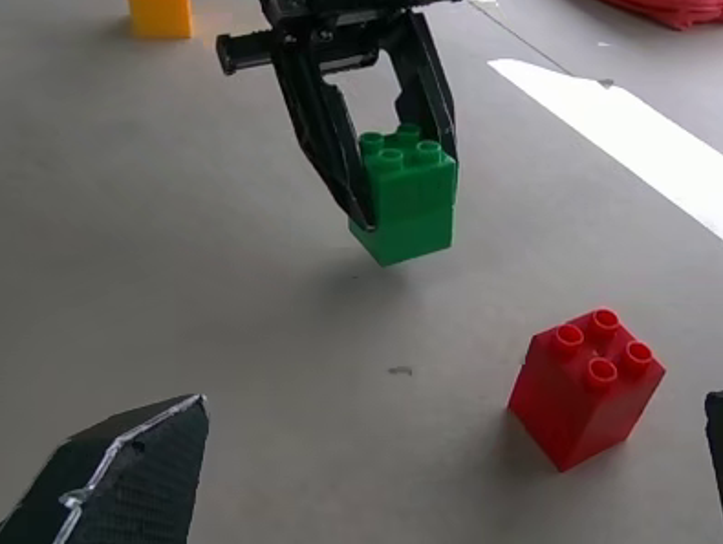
From where the picture was taken, the spot at pixel x=198, y=103 is about 14.3in away.
From where the picture was taken, the spot at pixel x=90, y=462 is about 2.8in away.
From where the picture was taken, the spot at pixel x=136, y=508 is about 3.0in away.
From where the picture was taken, the spot at pixel x=304, y=455 is about 8.7in away.
From where the picture was taken, the spot at pixel x=403, y=519 is about 8.1in away.
From where the picture was taken, the spot at pixel x=202, y=101 is about 14.3in away.
